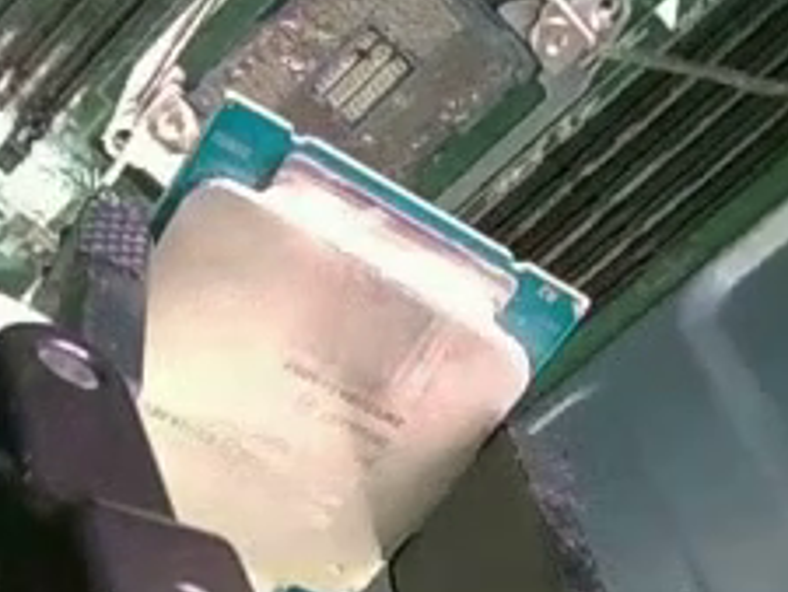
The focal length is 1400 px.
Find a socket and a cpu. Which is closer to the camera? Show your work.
Socket: pixel (404, 12), depth ≈ 29.6 cm
Cpu: pixel (323, 387), depth ≈ 14.7 cm
Compare the depths: 14.7 < 29.6
Closer: cpu
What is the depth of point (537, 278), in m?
0.144
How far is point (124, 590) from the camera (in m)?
0.085
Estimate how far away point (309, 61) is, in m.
0.303
